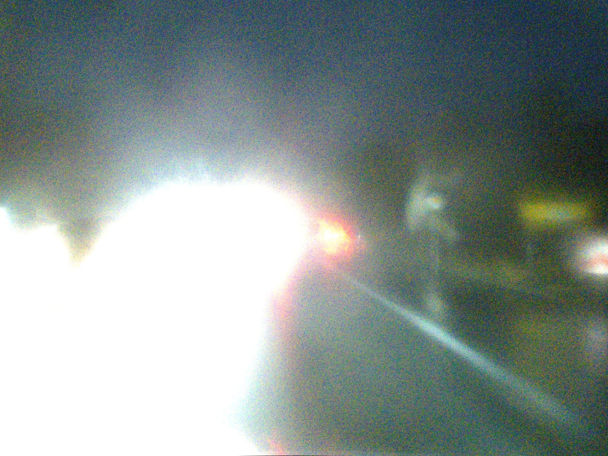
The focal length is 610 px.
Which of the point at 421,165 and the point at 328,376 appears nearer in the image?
the point at 328,376

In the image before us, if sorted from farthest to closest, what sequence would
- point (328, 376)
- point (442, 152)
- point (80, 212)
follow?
point (442, 152), point (80, 212), point (328, 376)

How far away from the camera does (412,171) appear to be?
1075 inches

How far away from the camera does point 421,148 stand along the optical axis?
27.2 metres

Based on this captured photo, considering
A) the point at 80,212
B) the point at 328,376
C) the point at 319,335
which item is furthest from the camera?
the point at 80,212

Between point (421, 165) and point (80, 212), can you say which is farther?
point (421, 165)

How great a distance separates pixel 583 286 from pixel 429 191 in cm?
1389

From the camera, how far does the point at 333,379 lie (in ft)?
21.3

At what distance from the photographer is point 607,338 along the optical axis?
17935mm

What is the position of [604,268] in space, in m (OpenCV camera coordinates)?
(6.51, 0.83, 13.52)

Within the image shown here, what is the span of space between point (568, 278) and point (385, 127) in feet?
48.0

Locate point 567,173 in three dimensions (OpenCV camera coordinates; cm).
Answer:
(787, -155, 1854)

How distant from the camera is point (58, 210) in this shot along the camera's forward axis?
36.9 ft

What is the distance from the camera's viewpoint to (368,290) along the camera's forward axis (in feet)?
48.3

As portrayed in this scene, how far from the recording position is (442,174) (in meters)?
27.1

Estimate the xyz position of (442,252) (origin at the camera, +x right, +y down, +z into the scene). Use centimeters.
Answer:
(608, 101, 2718)

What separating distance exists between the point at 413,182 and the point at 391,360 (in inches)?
815

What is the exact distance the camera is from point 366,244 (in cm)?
5487

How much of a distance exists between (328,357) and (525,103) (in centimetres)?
1364

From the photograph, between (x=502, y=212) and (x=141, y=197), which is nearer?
(x=141, y=197)

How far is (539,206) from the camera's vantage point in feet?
60.8

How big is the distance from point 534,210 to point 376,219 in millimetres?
9669

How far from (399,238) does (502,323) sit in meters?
9.25
